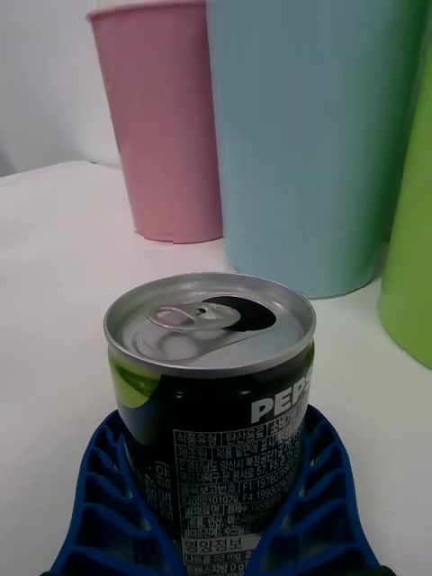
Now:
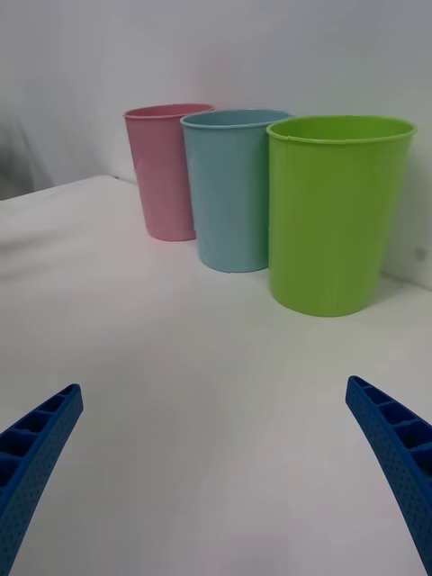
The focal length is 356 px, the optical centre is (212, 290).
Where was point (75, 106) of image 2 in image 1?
[35, 69]
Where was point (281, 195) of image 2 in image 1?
out of view
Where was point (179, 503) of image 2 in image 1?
out of view
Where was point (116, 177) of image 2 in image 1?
[93, 162]
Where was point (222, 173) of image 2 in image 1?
[304, 83]
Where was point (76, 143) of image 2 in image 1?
[41, 122]
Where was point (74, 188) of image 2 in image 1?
[34, 177]
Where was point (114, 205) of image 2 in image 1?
[88, 195]
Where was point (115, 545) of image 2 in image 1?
out of view
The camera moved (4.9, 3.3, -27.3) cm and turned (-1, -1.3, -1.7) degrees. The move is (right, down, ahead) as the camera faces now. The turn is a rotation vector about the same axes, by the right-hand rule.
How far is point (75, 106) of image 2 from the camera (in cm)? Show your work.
Match in image 1: (35, 69)
Lens distortion: too large to triangulate
Estimated depth ≈ 106.1 cm
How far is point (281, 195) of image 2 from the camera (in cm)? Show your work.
Match in image 1: out of view, so can't triangulate
Estimated depth ≈ 41.7 cm
